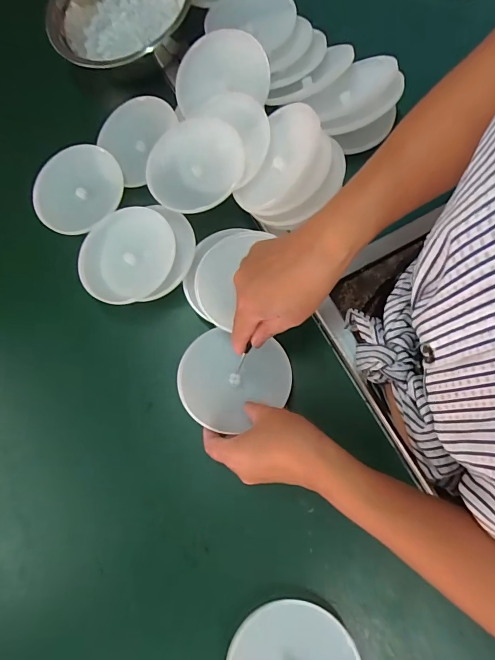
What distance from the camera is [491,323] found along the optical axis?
8.01 inches

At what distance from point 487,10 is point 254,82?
347mm

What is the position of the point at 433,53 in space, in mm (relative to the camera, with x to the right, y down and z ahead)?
(257, -384, 545)

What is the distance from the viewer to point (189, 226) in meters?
0.434

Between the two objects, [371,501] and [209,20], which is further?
[209,20]

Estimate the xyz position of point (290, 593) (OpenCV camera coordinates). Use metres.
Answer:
(0.039, 0.239, 0.357)

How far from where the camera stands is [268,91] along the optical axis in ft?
1.501

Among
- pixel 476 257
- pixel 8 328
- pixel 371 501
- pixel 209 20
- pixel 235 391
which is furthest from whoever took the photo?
pixel 8 328

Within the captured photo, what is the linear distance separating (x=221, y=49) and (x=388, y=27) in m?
0.261

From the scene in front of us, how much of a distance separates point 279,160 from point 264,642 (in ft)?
1.498

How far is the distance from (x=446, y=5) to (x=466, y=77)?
378 millimetres

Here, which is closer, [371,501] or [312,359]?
[371,501]

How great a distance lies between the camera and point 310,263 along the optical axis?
11.91 inches

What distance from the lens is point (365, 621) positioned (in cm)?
35.1

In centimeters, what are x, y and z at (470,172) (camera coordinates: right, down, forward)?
(11.9, -8.4, 20.9)

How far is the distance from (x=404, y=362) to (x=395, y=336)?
0.077ft

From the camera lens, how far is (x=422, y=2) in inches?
21.13

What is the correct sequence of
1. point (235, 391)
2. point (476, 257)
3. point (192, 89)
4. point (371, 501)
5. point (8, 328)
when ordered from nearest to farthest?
point (476, 257) < point (371, 501) < point (235, 391) < point (192, 89) < point (8, 328)

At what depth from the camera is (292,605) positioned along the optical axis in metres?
0.352

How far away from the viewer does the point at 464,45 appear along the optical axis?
1.764 feet

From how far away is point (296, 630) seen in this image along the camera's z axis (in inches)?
13.66

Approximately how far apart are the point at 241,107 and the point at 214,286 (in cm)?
20.4

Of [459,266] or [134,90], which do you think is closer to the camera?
[459,266]
